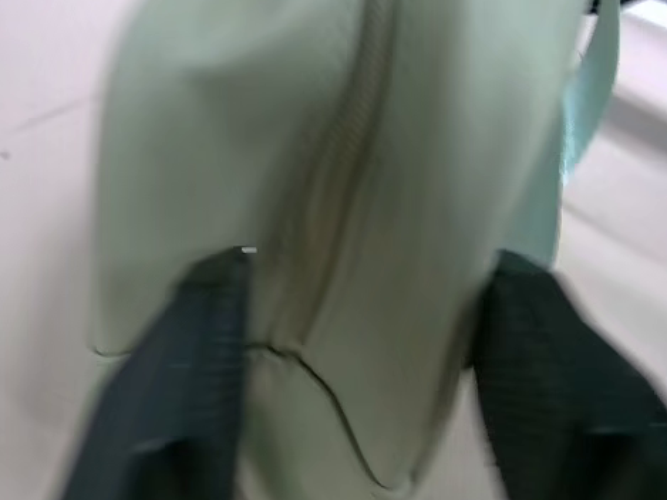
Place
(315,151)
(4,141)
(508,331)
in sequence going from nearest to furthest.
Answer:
(508,331)
(315,151)
(4,141)

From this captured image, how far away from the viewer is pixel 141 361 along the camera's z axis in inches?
2.71

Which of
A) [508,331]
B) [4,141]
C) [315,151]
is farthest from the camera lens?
[4,141]

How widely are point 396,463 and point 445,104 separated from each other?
6.7 centimetres

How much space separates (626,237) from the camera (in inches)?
12.20

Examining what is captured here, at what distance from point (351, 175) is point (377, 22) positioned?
2.4 cm

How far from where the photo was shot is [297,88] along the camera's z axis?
3.61 inches

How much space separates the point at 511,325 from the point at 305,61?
5.1 cm

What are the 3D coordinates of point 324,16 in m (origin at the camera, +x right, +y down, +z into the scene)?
(-0.001, -0.036, 0.085)

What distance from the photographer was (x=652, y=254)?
304mm

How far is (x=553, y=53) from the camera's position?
3.17 inches

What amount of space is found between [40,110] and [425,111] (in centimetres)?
26.3

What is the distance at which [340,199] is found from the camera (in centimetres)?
9.7

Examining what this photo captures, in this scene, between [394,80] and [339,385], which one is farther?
[339,385]

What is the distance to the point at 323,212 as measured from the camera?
10.1 cm

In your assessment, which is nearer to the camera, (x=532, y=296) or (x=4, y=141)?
(x=532, y=296)

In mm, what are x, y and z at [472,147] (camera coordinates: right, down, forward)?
(20, -15, 80)

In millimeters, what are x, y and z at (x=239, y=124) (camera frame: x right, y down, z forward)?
(-16, -22, 97)

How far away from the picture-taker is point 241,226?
0.109 meters

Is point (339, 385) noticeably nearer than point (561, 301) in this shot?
No

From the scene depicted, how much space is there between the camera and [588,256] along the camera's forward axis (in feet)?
0.956

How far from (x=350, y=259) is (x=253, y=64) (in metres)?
0.037
